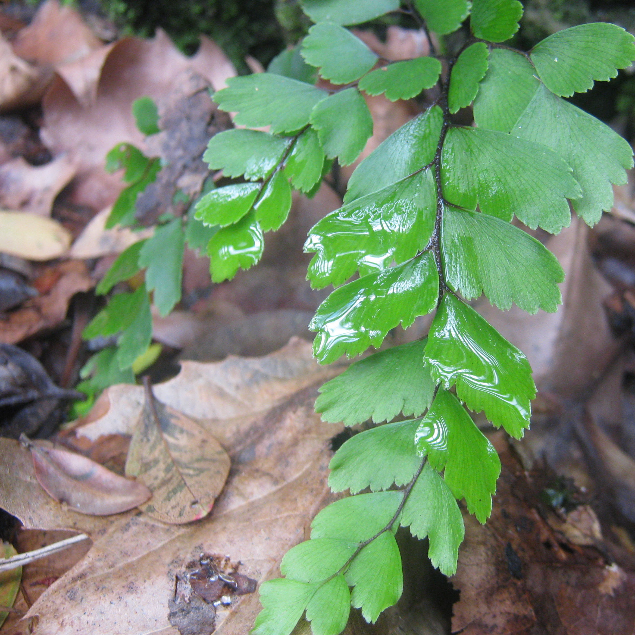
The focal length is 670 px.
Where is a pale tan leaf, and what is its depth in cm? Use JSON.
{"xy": [13, 481], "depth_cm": 17.3}
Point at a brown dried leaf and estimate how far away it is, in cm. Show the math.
Location: (212, 391)
Edge pixels: (73, 429), (339, 368)
Apparent size = sqrt((339 - 73)^2 + (429 - 368)^2) = 273 px
Actual size ≈ 8.1 cm
Depth = focal length * actual size / apparent size = 670 * 8.1 / 273 = 19.9 cm
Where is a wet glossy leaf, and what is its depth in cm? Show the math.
Location: (481, 366)
Edge pixels: (437, 309), (528, 425)
Apparent size = sqrt((528 - 437)^2 + (425 - 309)^2) = 147 px
Actual size ≈ 3.2 cm
Depth = focal length * actual size / apparent size = 670 * 3.2 / 147 = 14.6 cm
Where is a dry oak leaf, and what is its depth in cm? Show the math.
Location: (110, 102)
Edge pixels: (54, 160), (207, 39)
Apparent size = sqrt((207 - 54)^2 + (160 - 39)^2) = 195 px
Actual size ≈ 7.3 cm
Depth = focal length * actual size / apparent size = 670 * 7.3 / 195 = 25.1 cm
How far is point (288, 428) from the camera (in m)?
0.186
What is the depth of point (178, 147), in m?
0.208
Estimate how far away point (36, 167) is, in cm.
25.1
